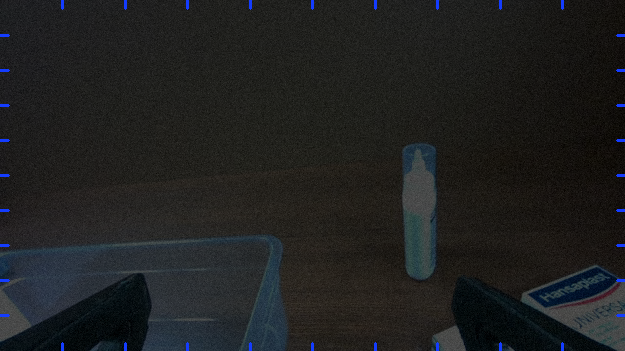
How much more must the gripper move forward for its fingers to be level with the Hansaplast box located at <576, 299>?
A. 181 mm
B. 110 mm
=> B. 110 mm
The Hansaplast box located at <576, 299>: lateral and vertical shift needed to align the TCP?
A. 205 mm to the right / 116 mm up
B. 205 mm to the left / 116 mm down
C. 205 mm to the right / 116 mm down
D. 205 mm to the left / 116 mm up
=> C. 205 mm to the right / 116 mm down
